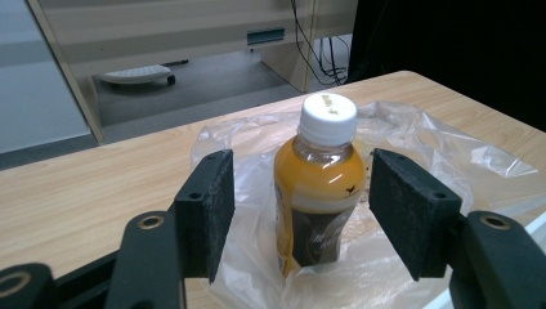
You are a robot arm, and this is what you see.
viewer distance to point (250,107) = 62.7 inches
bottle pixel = (320,187)
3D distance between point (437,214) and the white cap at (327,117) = 3.2 inches
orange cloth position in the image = not in frame
